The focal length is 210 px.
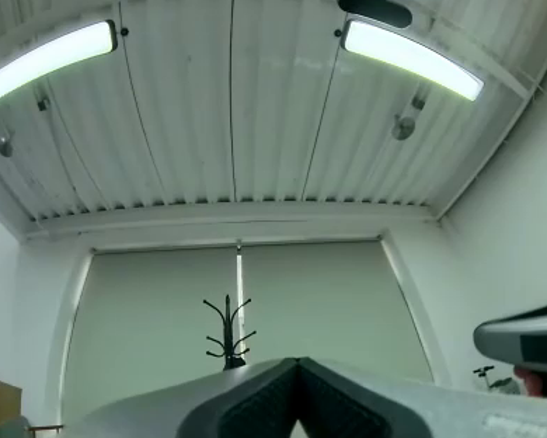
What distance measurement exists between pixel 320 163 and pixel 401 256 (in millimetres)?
1309

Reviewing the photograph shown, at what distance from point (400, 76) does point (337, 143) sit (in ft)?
2.49

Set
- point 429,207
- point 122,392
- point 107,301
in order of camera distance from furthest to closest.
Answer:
point 429,207
point 107,301
point 122,392

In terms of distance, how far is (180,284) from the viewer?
73.23 inches

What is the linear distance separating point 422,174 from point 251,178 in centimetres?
191.1

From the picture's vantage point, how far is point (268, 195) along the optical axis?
7.228 ft

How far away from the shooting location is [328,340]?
1581mm

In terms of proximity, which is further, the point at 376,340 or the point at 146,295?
the point at 146,295

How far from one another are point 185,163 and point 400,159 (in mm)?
2058

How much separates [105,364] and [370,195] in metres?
3.13

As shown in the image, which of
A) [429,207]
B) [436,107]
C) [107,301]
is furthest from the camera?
[429,207]

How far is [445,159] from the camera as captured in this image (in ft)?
6.37

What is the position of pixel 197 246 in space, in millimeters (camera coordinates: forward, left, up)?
(2155, 806, -275)

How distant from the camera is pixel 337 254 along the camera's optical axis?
7.257ft

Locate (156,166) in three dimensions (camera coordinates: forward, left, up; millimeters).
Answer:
(1783, 1042, 487)

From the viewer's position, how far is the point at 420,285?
1.77 m

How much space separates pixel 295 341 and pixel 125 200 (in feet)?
7.11

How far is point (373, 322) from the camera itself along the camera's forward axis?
1697 mm

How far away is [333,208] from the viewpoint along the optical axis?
2.28 m

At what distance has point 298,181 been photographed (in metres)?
2.10

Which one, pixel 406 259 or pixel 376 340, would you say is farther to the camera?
pixel 406 259

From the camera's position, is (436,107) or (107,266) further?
(107,266)

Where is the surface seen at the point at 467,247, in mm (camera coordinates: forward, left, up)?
(2005, -2400, -281)
